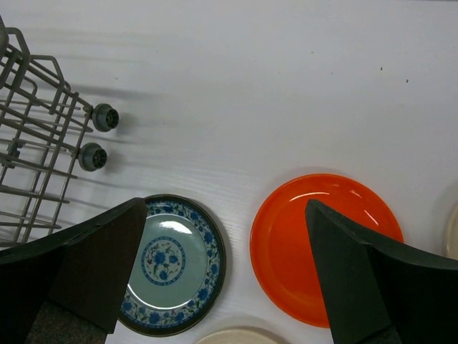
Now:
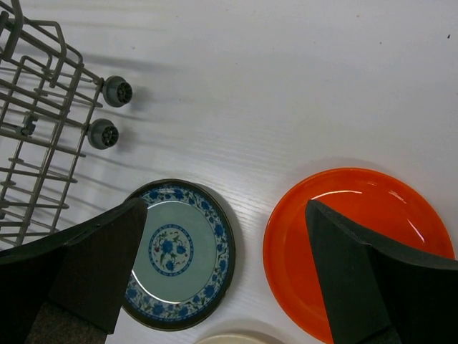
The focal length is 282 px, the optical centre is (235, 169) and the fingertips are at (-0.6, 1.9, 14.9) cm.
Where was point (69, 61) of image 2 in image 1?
[66, 91]
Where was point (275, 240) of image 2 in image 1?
[260, 240]
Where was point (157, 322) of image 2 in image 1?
[155, 329]
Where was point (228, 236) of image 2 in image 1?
[218, 241]
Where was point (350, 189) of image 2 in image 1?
[319, 191]
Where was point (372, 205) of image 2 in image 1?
[338, 202]
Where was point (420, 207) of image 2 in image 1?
[374, 201]
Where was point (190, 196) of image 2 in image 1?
[180, 209]
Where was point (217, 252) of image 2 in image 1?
[208, 258]
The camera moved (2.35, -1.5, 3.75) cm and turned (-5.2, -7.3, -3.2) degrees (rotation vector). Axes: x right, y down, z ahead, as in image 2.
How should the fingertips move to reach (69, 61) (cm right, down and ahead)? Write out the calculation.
In image 1: (66, 91)
Lens distortion: small
With the camera's turn undone = (66, 91) rotated by (5.2, 7.3, 3.2) degrees = (112, 61)
Parallax in x = 112 - 69 = 43 px
Pixels from centre = 112 - 235 = -123 px
Depth = (focal length * move right - pixels from centre * move ahead) / parallax = (282 * 2.35 - (-123) * 3.75) / 43 = (662.7 - (-461.25)) / 43 = 1123.95 / 43 = 26.1 cm
Right of the camera ~ -15.7 cm
Down from the camera ~ -10.1 cm
Offset = (right, down, depth) - fingertips = (-15.7, -10.1, 26.1) - (-0.6, 1.9, 14.9) = (-15.1, -12.0, 11.2) cm
Between the fingers? no
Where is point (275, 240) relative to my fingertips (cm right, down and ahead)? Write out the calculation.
In image 1: (260, 240)
Lens distortion: small
With the camera's turn undone = (260, 240) rotated by (5.2, 7.3, 3.2) degrees = (293, 217)
Parallax in y = 217 - 240 = -23 px
Pixels from centre = 217 - 169 = 48 px
Depth = (focal length * move down - pixels from centre * move ahead) / parallax = (282 * (-1.5) - 48 * 3.75) / (-23) = (-423 - 180) / (-23) = -603 / (-23) = 26.2 cm
Right of the camera = (x - centre x) * depth / focal length = (275 - 235) * 26.2 / 282 = 3.7 cm
Down from the camera = (y - centre y) * depth / focal length = (240 - 169) * 26.2 / 282 = 6.6 cm
Offset = (right, down, depth) - fingertips = (3.7, 6.6, 26.2) - (-0.6, 1.9, 14.9) = (4.3, 4.7, 11.3) cm
Between the fingers? no
